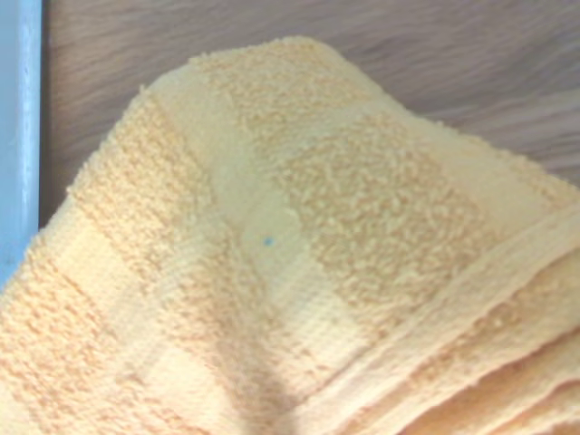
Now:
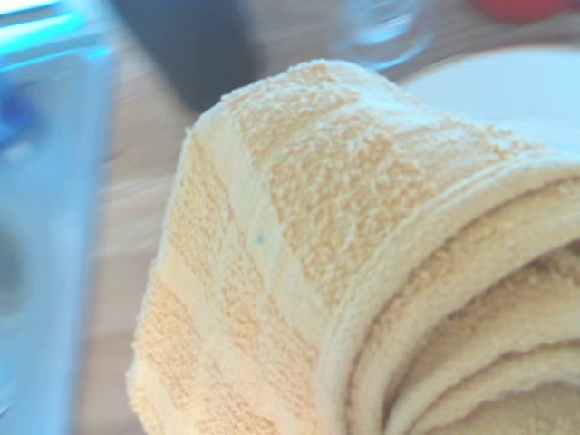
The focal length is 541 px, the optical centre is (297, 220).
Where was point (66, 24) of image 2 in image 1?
out of view
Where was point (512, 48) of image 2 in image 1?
out of view
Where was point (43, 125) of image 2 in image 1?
out of view
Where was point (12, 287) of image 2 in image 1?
out of view
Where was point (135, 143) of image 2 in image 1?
out of view
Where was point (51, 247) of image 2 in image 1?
out of view
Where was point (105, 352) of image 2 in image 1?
out of view
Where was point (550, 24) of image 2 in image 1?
out of view
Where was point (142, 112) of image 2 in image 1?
out of view
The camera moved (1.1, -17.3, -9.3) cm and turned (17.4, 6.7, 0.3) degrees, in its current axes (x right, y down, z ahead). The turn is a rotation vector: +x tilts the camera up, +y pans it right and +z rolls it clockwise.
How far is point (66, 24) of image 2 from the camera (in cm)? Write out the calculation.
Match in image 1: out of view, so can't triangulate
Estimated depth ≈ 43.3 cm
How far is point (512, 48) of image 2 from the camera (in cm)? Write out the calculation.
Match in image 1: out of view, so can't triangulate
Estimated depth ≈ 35.0 cm
